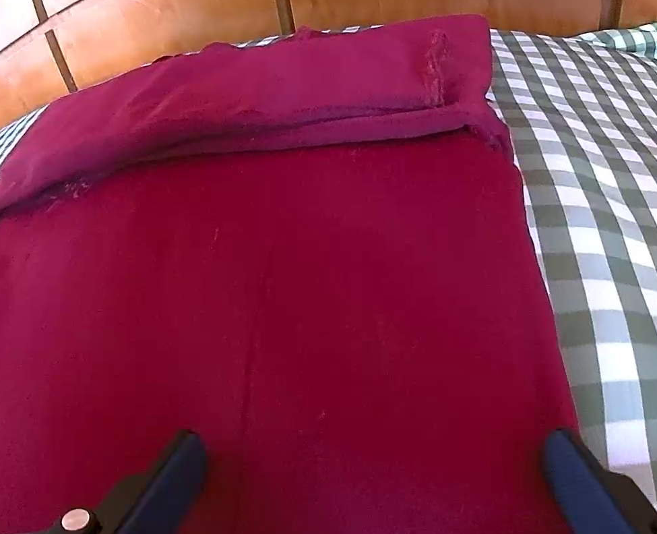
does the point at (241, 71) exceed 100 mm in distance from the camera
Yep.
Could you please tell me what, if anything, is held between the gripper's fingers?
Nothing appears to be gripped
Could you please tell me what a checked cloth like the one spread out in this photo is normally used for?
Covering a bed or table
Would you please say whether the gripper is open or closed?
Open
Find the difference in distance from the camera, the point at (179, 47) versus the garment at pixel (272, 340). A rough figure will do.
355 mm.
